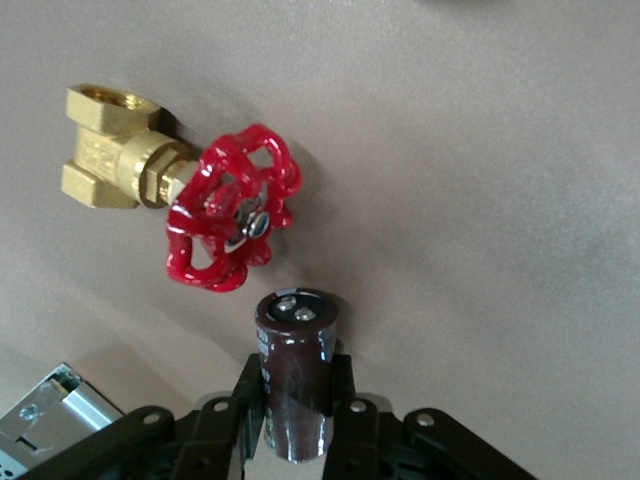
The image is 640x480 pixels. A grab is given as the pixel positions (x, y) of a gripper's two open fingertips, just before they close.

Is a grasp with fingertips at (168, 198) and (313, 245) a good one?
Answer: Yes

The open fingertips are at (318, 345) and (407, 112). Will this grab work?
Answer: No

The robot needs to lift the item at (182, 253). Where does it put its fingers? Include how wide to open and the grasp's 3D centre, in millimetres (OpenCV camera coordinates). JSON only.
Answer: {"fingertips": [[178, 180], [309, 227]], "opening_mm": 43, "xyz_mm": [-24, -12, 119]}

